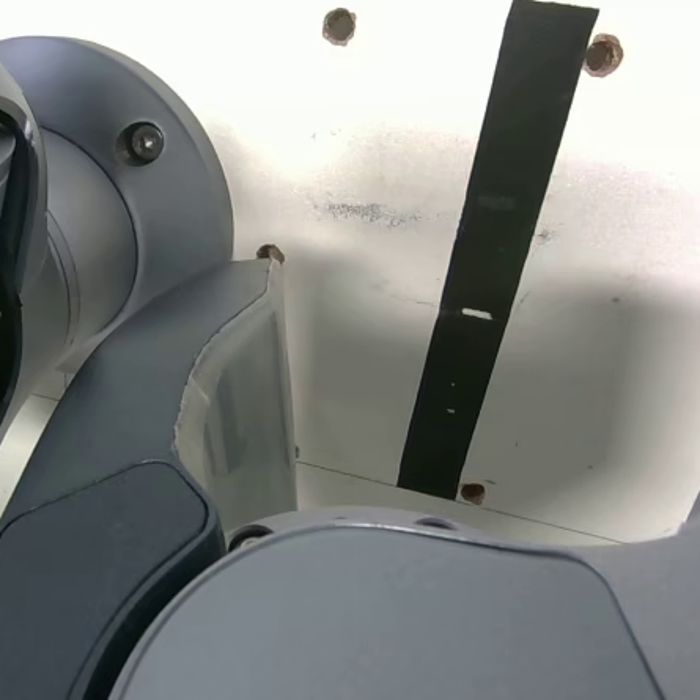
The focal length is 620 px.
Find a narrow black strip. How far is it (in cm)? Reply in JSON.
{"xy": [546, 38], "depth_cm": 14.8}
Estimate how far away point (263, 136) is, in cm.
17.3
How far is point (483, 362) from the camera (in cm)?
18.5
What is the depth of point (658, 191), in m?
0.155
